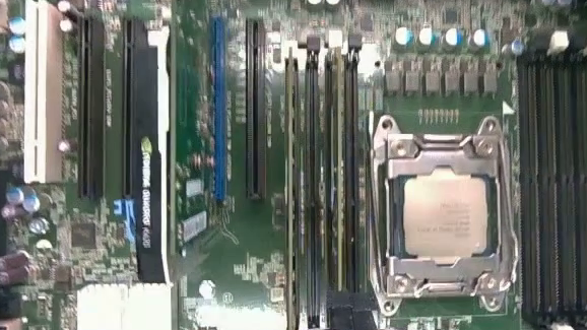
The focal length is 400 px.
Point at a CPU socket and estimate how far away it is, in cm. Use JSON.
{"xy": [443, 237], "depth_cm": 20.4}
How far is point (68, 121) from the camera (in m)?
0.200
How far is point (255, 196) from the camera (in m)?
0.203
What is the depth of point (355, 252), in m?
0.206
